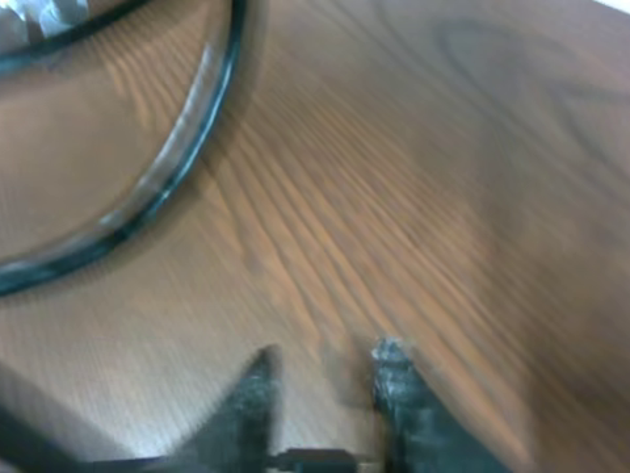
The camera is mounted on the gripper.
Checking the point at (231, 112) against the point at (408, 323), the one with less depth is the point at (408, 323).
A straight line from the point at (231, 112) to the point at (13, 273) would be 20.9 cm long.
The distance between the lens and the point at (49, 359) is 27.8 cm.
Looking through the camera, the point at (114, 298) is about 29.0 cm away.
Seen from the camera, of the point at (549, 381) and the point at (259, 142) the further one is the point at (259, 142).
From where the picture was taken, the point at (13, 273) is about 32.1 cm away.
